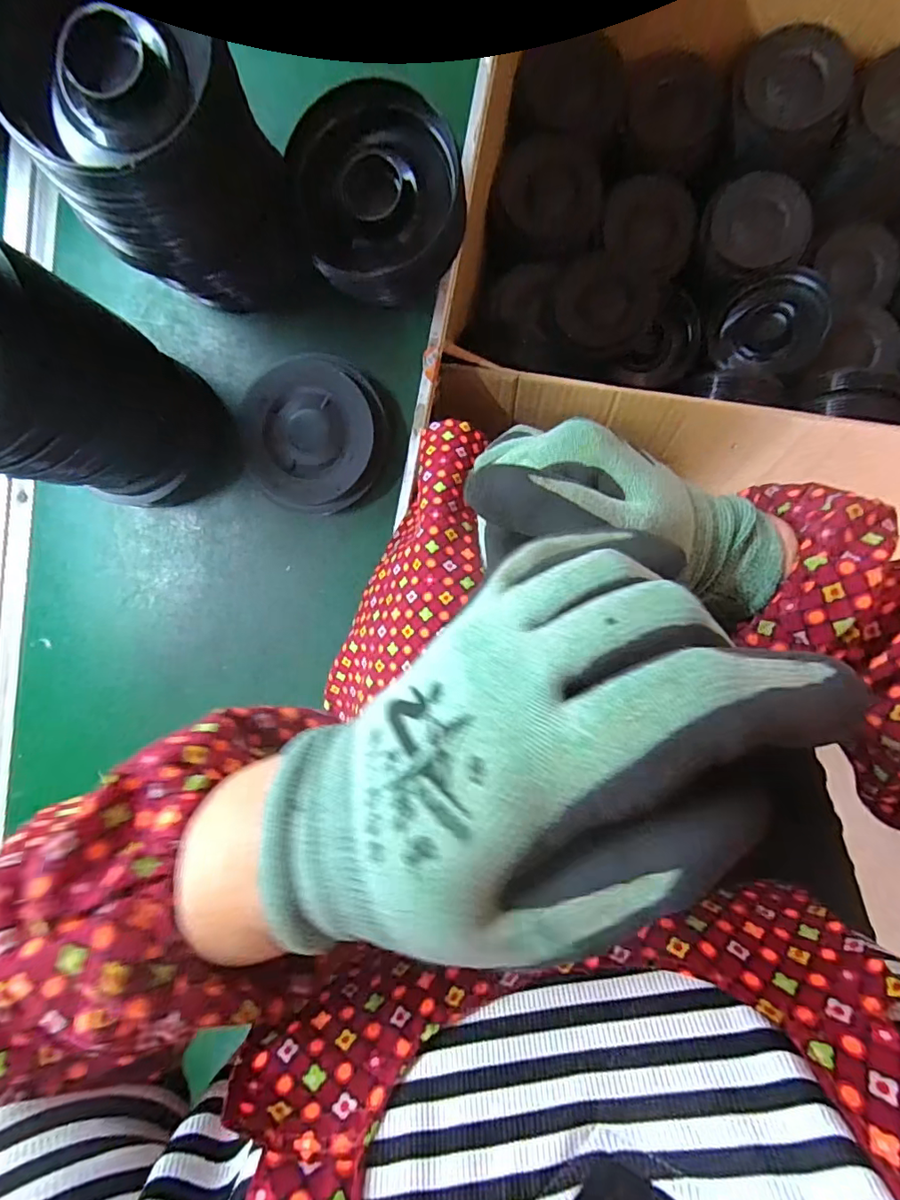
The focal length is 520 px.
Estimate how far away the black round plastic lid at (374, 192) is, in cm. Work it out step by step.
Edges: (374, 77), (374, 305)
Actual size ≈ 16.5 cm
Size in the image = 305 - 77 = 228 px
Distance from the camera = focal length × actual size / size in the image = 520 × 16.5 / 228 = 37.6 cm
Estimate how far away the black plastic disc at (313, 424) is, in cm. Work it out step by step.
Edges: (313, 353), (313, 514)
Actual size ≈ 13.0 cm
Size in the image = 514 - 353 = 161 px
Distance from the camera = focal length × actual size / size in the image = 520 × 13.0 / 161 = 42.0 cm
